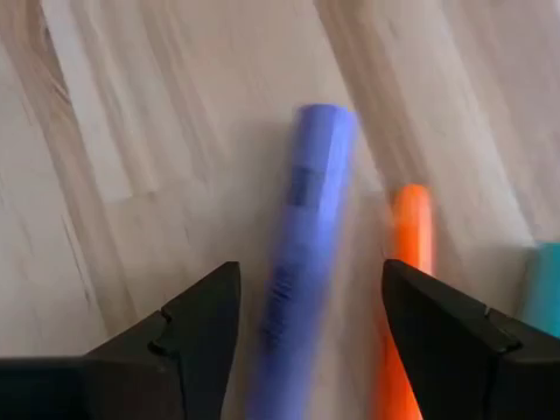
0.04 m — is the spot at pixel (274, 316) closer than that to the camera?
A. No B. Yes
A
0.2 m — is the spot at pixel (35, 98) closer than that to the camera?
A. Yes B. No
A
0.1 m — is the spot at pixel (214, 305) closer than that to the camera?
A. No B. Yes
B
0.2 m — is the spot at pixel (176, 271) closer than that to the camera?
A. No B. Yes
B
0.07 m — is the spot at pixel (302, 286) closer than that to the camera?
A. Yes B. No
B
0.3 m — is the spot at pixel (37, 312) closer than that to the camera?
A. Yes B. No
A
